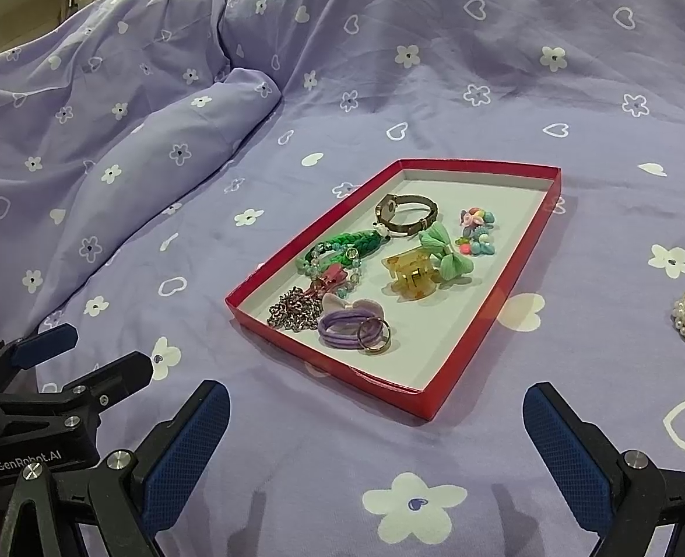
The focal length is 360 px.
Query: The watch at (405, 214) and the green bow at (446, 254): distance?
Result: Just about 0.131 m.
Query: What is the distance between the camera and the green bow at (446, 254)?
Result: 0.264 m, roughly.
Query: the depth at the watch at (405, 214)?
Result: It's 0.384 m away.
